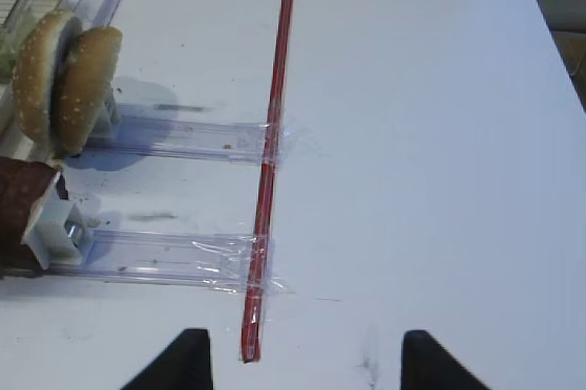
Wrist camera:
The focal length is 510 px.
From the viewpoint of someone standing in front of the camera but facing away from the lens, on which side, right or left, does the red strip sit relative to the sesame bun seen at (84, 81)?
Right.
Suppose the sesame bun is dragged straight away from the red strip. Which way does it move in the camera's view, left or right?
Left.
